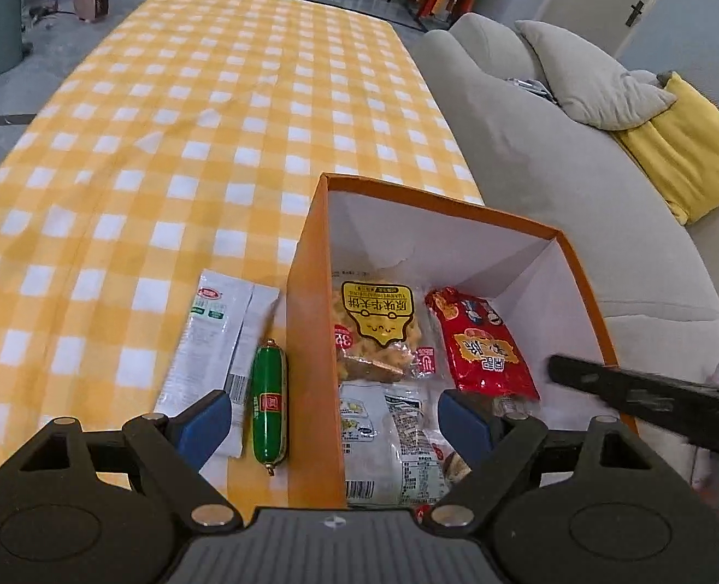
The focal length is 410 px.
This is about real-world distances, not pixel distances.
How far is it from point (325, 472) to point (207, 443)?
7.2 cm

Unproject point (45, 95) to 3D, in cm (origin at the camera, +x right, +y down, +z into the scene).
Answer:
(-100.8, -65.4, 91.2)

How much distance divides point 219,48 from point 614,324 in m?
0.733

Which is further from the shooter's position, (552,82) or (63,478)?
(552,82)

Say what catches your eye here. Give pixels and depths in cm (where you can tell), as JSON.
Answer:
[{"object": "red packet", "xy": [483, 351], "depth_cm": 30.5}, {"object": "yellow-labelled snack bag", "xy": [376, 323], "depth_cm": 29.7}, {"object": "orange box", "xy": [313, 329]}, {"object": "desk", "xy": [169, 154], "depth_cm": 36.9}]

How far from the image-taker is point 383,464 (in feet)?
0.745

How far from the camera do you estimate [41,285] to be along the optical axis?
25.0cm

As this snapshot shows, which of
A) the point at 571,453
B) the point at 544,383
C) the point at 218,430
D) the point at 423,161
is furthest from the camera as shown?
the point at 423,161

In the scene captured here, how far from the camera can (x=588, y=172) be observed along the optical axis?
0.714 m

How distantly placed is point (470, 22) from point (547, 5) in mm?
1603

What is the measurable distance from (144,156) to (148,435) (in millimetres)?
369

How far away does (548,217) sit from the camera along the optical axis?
2.053 feet

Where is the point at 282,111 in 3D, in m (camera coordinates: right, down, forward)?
(-0.094, -0.228, 0.472)

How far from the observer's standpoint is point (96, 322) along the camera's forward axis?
254 mm

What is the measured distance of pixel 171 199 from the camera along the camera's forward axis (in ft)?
1.116

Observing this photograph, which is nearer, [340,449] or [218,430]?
[218,430]

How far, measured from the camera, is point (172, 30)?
0.540 m

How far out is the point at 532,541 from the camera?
51 mm
